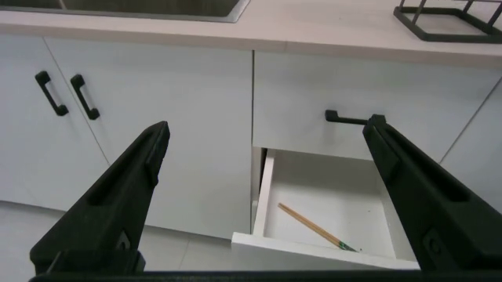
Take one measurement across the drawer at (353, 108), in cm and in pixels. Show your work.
Actual span ≈ 37.0 cm
Endpoints: (254, 100), (471, 118)
Span in the image = √((471 - 254)² + (118 - 100)²) = 218 px
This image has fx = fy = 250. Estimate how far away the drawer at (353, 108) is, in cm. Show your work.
Depth = focal length · actual span / span in the image = 250 · 37.0 / 218 = 42.4 cm
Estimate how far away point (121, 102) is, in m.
0.512
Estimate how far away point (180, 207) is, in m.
0.729
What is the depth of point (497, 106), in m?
0.405
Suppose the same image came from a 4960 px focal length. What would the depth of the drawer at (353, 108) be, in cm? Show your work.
Depth = focal length · actual span / span in the image = 4960 · 37.0 / 218 = 841.8 cm
